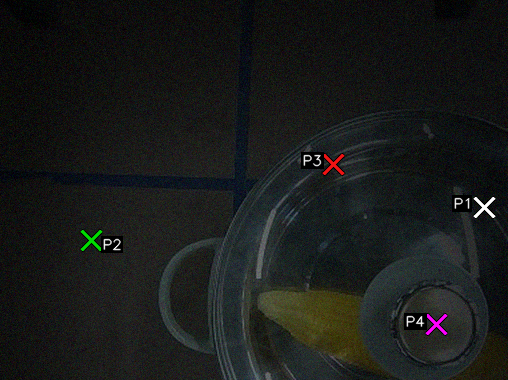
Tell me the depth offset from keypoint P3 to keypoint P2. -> 10.7 cm.
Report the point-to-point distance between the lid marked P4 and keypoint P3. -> 13.9 cm.
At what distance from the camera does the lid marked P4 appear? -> 29.5 cm.
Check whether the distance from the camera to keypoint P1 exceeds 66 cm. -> Nope.
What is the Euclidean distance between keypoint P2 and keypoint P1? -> 30.7 cm.
